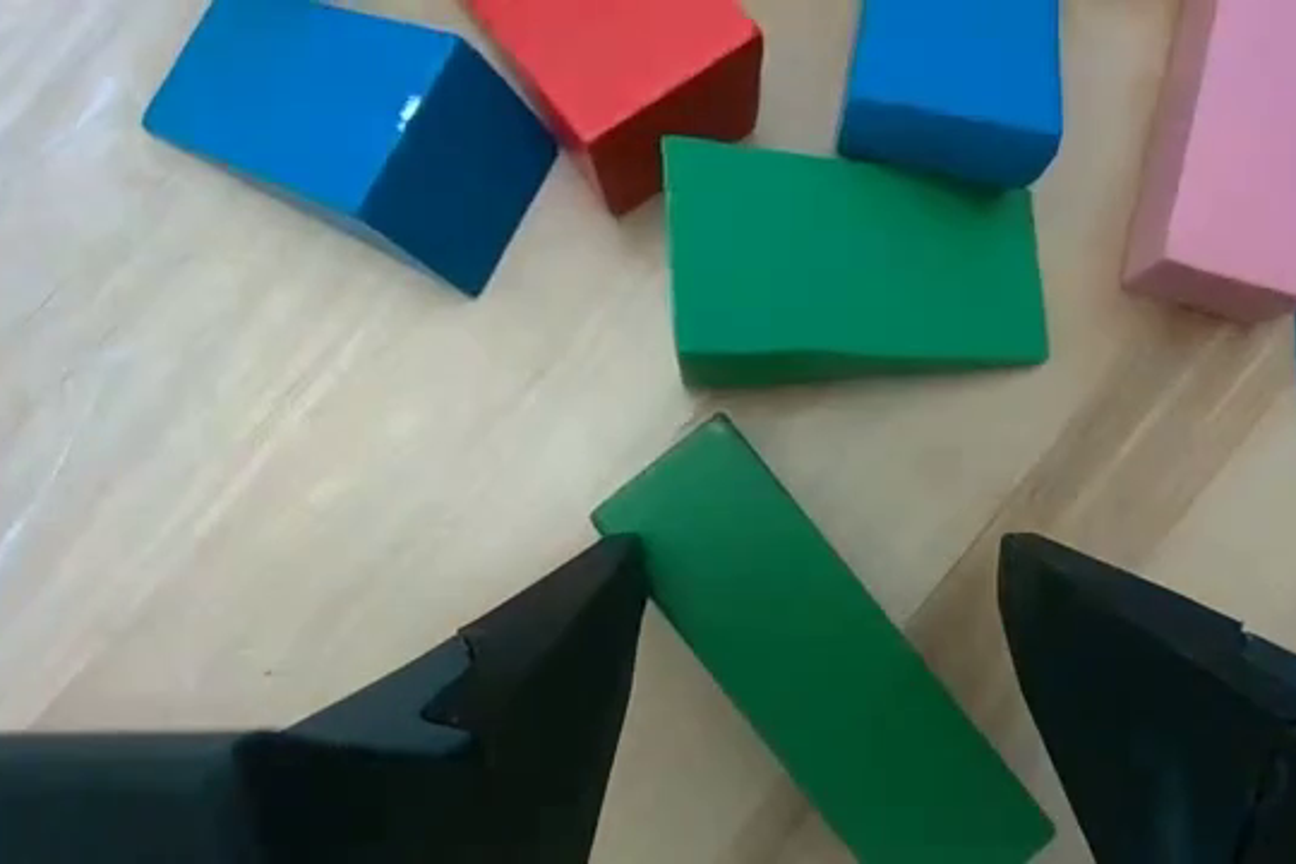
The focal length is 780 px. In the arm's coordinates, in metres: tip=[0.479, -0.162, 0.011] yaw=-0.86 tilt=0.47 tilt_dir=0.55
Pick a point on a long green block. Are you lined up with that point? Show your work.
Long green block: pixel (894, 766)
Where the gripper would land: (810, 576)
Offset right in the image ≈ 0.010 m
Offset up in the image ≈ -0.026 m
Image right, in the arm's axes = (cos(yaw), sin(yaw)) = (cos(-0.86), sin(-0.86)) = (0.652, -0.758)
Image up, in the arm's axes = (-sin(yaw), cos(yaw)) = (0.758, 0.652)
Move = offset right × image right + offset up × image up = 0.010 × (0.652, -0.758) + (-0.026) × (0.758, 0.652) = (-0.013, -0.025) m
Target = tip + move = (0.479, -0.162) + (-0.013, -0.025) = (0.466, -0.187) m
Distance to move = √((-0.013)² + (-0.025)²) = 0.028 m
Lined up (within 0.02 m)? 0.028 ≥ 0.02, so no
